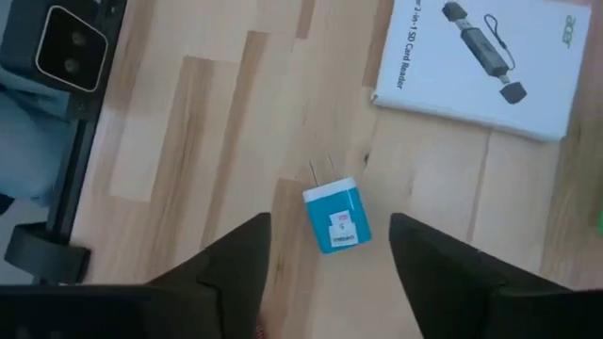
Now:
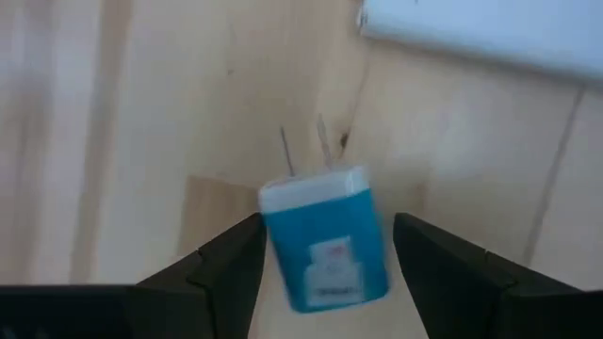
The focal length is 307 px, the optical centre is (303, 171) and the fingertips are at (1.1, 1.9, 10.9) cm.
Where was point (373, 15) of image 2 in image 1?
[379, 94]
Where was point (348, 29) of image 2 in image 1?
[366, 101]
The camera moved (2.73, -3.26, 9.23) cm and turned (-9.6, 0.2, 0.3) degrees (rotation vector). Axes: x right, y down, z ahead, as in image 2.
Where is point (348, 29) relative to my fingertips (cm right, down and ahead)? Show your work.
Same point in image 1: (366, 101)
Lens distortion: small
Without the rotation = (366, 101) rotated by (9.6, -0.2, -0.3) degrees = (368, 44)
Disparity in x = 368 − 348 = 20 px
Pixels from centre = 368 − 303 = 65 px
Depth = (focal length × move right − pixels from centre × move ahead) / disparity = (307 × 2.73 − 65 × 9.23) / 20 = (838.11 − 599.95) / 20 = 238.16 / 20 = 11.9 cm
Right of the camera = (x − centre x) × depth / focal length = (348 − 303) × 11.9 / 307 = 1.7 cm
Down from the camera = (y − centre y) × depth / focal length = (29 − 171) × 11.9 / 307 = -5.5 cm
Offset = (right, down, depth) − fingertips = (1.7, -5.5, 11.9) − (1.1, 1.9, 10.9) = (0.6, -7.4, 1.0) cm
Between the fingers? no
